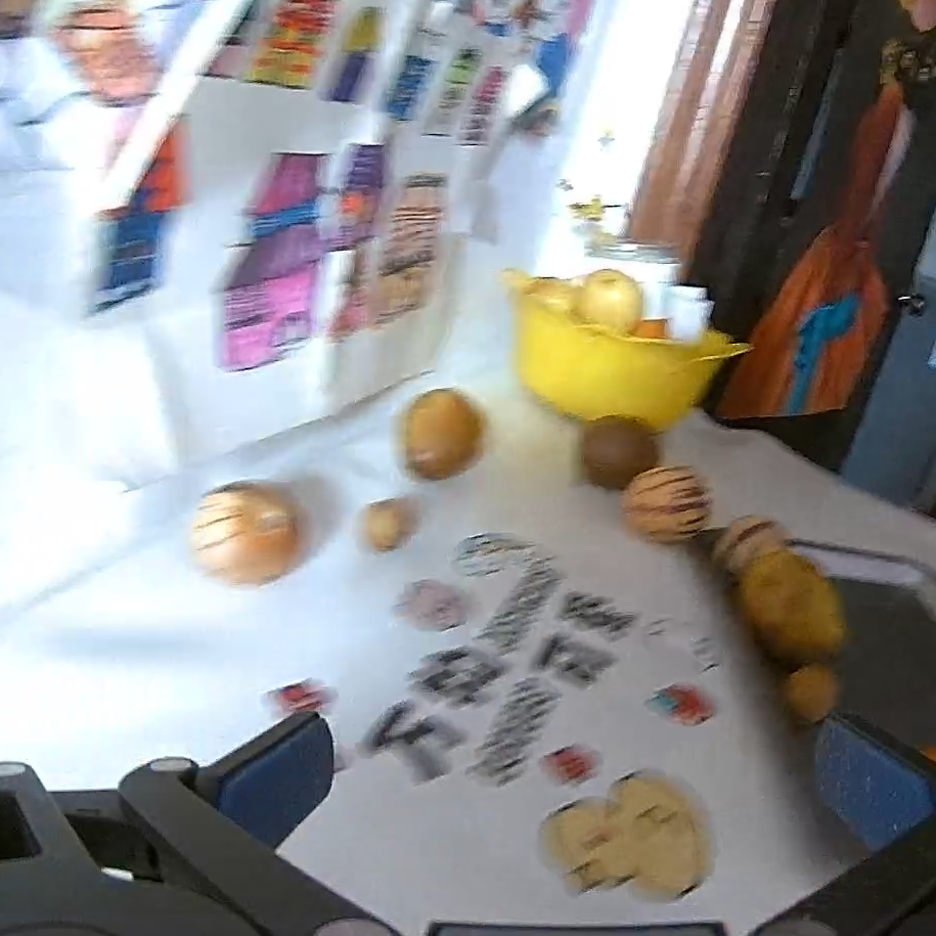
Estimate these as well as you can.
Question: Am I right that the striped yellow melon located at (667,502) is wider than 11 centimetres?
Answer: nope

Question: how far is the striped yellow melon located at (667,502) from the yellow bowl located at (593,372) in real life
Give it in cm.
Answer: They're about 16.8 centimetres apart.

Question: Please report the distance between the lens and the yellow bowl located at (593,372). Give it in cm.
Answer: Roughly 58.7 centimetres.

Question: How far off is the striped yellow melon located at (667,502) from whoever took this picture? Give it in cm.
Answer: Looks like 46.5 centimetres.

